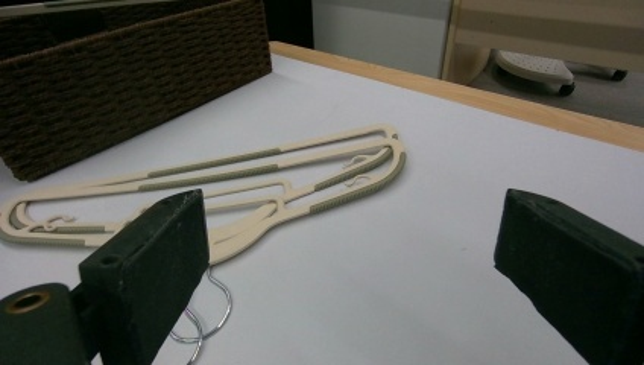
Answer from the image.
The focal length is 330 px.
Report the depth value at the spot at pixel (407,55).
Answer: Approximately 150.7 centimeters.
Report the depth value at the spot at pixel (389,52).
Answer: Approximately 153.6 centimeters.
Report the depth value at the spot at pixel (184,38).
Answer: Approximately 42.7 centimeters.
